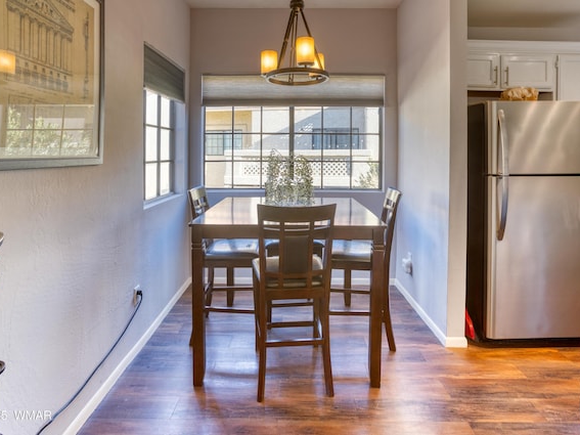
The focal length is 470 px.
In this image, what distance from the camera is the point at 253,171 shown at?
482 centimetres

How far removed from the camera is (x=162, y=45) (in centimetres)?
349

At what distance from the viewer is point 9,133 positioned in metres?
1.50

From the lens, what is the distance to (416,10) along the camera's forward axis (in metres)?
3.78

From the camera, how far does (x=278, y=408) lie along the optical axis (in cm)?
228

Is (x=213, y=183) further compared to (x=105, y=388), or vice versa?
(x=213, y=183)

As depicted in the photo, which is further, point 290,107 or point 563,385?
point 290,107

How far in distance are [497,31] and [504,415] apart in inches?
137

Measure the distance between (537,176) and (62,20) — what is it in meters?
2.74

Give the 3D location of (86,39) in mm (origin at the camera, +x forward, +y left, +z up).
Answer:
(2058, 888, 777)

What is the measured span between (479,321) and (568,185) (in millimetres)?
1057

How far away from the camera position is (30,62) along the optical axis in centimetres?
159

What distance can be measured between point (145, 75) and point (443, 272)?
238 centimetres

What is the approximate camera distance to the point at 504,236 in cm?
298

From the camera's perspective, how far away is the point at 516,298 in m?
3.04

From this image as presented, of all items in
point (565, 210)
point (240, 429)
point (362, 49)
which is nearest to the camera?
point (240, 429)

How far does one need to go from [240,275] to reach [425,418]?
9.37ft

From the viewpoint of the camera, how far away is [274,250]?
3287mm

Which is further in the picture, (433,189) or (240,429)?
(433,189)

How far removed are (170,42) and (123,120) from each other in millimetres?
1411

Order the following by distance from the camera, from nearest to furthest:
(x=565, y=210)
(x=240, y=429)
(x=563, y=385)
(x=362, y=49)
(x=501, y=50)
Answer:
(x=240, y=429)
(x=563, y=385)
(x=565, y=210)
(x=501, y=50)
(x=362, y=49)

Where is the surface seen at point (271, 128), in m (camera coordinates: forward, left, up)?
(4.78, 0.19, 0.91)

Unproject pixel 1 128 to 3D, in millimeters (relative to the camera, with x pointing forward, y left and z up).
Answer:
(1451, 885, 273)
